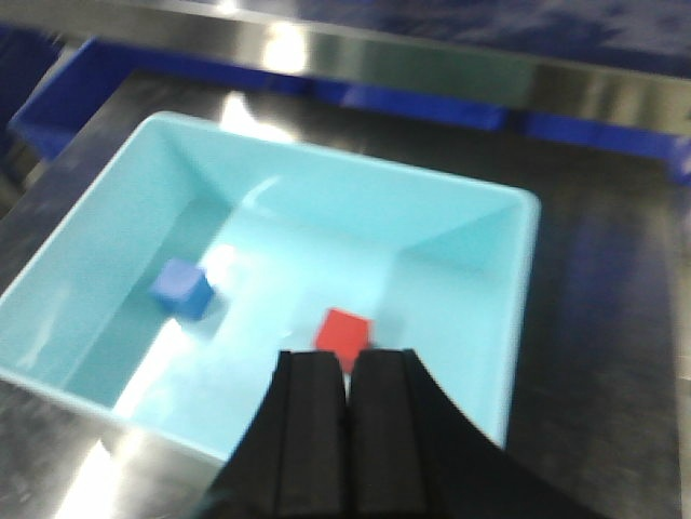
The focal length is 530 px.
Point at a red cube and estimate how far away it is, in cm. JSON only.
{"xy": [343, 332], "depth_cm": 40.3}
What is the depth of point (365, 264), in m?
0.482
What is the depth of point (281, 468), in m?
0.082
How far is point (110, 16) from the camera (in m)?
0.596
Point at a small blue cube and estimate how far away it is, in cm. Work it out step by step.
Position in the image: (184, 291)
Edge pixels: (159, 274), (208, 304)
Size in the image = sqrt((208 - 159)**2 + (304 - 274)**2) = 57 px
True size ~ 4.7 cm
Distance from the camera = focal length * true size / size in the image = 530 * 4.7 / 57 = 43.7 cm
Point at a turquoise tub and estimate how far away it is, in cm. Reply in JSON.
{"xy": [298, 231], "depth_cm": 50.8}
